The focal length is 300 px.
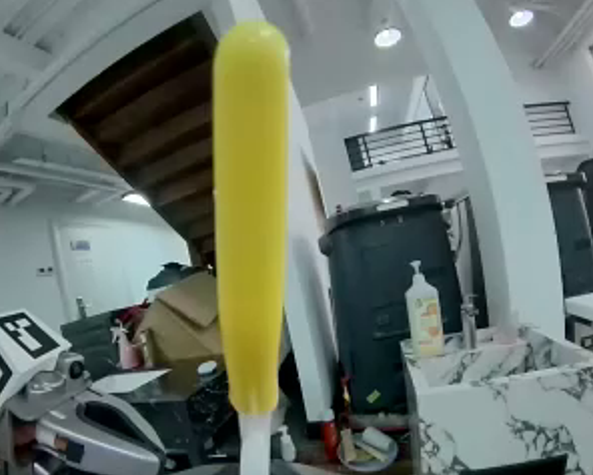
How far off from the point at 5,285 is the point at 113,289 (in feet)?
4.688

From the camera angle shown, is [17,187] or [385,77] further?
[385,77]

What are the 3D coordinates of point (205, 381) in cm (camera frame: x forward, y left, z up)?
(80.1, 27.2, -42.3)

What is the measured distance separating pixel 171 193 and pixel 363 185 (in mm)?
4214

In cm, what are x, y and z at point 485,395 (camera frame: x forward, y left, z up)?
(53.3, -41.3, -30.7)

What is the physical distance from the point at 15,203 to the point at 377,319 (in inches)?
141.40

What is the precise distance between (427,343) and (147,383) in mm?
952

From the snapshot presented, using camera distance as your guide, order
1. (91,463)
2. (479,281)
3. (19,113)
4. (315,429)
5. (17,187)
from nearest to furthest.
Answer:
(91,463)
(315,429)
(479,281)
(19,113)
(17,187)

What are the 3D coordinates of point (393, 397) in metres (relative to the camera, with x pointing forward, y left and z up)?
(1.188, -0.450, -0.683)

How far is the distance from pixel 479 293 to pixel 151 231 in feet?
14.670

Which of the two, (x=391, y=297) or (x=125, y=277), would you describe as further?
(x=125, y=277)

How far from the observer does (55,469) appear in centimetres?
15.1

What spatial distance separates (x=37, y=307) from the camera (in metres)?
2.439

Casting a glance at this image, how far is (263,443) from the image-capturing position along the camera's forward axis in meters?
0.082

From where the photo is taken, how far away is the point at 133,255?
13.228ft

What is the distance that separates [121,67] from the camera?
1942 millimetres

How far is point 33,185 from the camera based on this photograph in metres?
2.415

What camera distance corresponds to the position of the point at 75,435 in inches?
6.15

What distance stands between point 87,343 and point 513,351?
2045 millimetres

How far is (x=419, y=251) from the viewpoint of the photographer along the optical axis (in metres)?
1.279

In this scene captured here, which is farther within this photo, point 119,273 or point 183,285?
point 119,273

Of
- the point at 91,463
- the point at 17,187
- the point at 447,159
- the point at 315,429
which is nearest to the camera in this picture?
the point at 91,463

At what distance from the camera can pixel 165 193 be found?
283.0cm
